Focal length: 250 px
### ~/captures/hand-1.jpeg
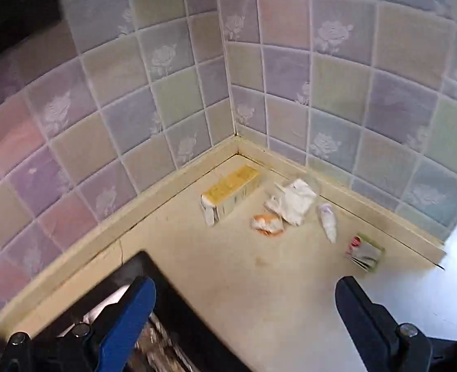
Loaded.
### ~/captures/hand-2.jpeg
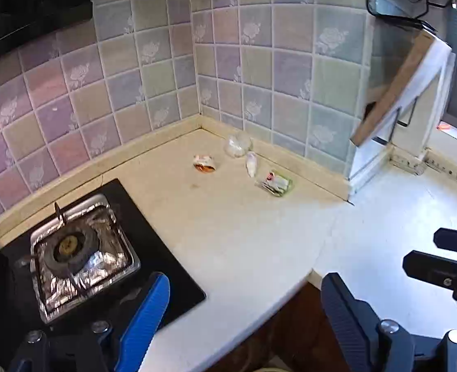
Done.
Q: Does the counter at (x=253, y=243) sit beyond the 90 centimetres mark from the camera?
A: No
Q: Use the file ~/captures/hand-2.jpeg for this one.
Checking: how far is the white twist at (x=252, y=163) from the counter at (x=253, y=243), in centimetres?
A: ~24.9 centimetres
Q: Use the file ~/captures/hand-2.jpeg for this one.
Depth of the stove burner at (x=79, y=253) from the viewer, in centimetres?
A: ~45.4 centimetres
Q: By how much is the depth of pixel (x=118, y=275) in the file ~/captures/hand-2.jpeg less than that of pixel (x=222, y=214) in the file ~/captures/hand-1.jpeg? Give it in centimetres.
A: 9.0 centimetres
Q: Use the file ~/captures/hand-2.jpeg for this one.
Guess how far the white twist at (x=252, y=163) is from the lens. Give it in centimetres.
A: ~67.4 centimetres
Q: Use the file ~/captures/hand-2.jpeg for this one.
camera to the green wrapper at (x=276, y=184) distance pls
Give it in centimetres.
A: ~61.5 centimetres
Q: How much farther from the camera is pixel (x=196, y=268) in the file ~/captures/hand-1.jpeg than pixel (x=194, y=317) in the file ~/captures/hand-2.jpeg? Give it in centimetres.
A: 8.0 centimetres
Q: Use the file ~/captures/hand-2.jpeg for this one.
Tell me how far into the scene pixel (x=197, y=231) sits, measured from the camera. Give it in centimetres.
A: ~53.1 centimetres
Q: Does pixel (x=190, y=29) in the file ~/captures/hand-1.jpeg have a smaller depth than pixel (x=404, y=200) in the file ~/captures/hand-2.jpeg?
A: Yes
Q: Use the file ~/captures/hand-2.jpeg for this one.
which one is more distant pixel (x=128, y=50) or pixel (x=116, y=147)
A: Pixel (x=116, y=147)
